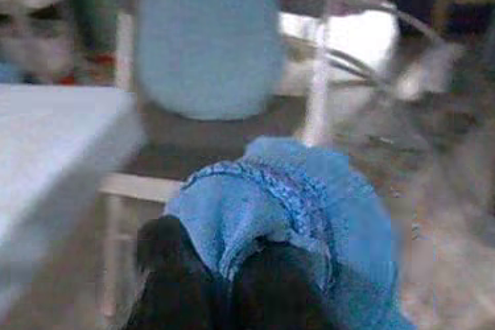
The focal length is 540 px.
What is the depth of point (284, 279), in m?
0.074
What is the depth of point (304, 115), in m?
0.965
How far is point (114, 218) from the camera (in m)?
1.099
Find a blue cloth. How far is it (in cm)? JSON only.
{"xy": [210, 54], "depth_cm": 91.5}
